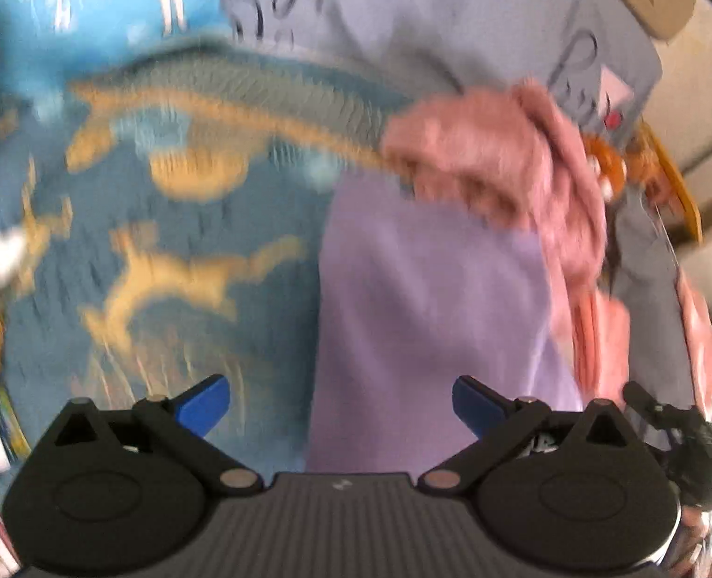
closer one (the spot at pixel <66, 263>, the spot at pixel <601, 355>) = the spot at pixel <66, 263>
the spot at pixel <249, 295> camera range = 10.9 inches
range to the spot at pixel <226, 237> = 11.3 inches
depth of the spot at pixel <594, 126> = 20.6 inches
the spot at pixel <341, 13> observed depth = 14.7 inches
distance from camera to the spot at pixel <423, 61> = 16.9 inches
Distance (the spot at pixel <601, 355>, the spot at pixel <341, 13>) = 23.7 inches
